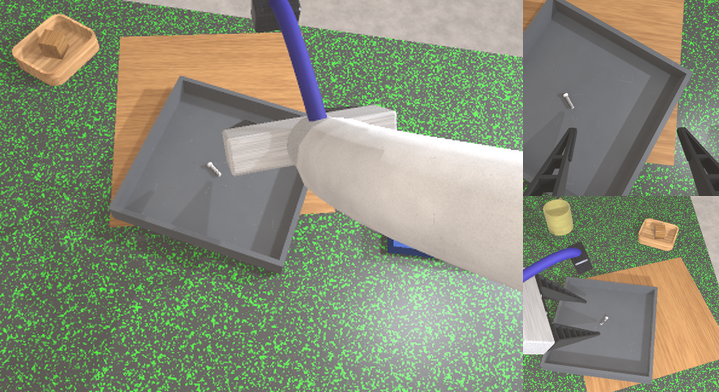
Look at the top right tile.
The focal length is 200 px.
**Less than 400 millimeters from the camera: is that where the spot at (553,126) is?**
yes

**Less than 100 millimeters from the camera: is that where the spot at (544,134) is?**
no

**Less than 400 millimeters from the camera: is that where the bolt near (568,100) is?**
yes

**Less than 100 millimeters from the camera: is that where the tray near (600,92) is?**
no

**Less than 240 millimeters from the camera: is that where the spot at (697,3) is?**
no

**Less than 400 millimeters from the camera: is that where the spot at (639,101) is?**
yes

